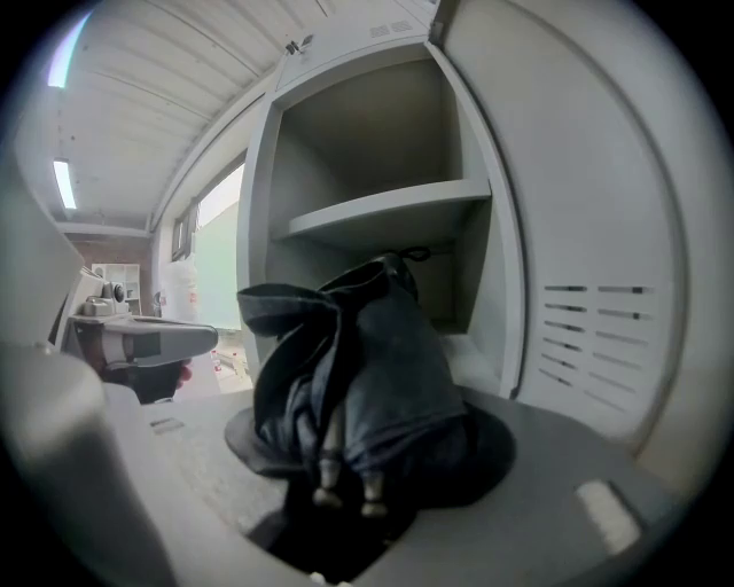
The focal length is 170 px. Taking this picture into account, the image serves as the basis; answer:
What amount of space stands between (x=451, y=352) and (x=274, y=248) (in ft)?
1.038

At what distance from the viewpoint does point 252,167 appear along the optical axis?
0.564ft

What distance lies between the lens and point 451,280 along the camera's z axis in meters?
0.473

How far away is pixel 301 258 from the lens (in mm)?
288

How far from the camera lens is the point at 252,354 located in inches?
7.04

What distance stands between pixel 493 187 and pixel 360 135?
1.100ft

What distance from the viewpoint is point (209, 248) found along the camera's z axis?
61.65 inches

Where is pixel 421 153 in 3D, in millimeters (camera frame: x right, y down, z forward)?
(136, -354, 358)

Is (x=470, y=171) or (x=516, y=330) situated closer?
(x=516, y=330)

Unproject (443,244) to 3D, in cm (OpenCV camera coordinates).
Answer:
(20.1, -12.8, 43.1)

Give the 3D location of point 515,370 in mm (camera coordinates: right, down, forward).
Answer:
(102, 54, 92)

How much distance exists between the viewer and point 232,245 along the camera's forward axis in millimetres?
1382

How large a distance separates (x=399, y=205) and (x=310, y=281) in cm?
20.6

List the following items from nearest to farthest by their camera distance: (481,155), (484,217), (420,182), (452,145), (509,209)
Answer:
(509,209) → (481,155) → (484,217) → (452,145) → (420,182)

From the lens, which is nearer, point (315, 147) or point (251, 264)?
point (251, 264)

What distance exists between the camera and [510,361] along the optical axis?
0.095 m

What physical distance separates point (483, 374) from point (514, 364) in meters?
0.098

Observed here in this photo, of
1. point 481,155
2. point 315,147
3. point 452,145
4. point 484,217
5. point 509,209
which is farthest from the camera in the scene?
point 315,147

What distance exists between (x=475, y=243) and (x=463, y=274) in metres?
0.110

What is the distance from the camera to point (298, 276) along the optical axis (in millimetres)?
281

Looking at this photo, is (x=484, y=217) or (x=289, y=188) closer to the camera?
(x=484, y=217)

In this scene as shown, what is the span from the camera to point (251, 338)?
0.583ft

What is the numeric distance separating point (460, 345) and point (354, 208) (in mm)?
272
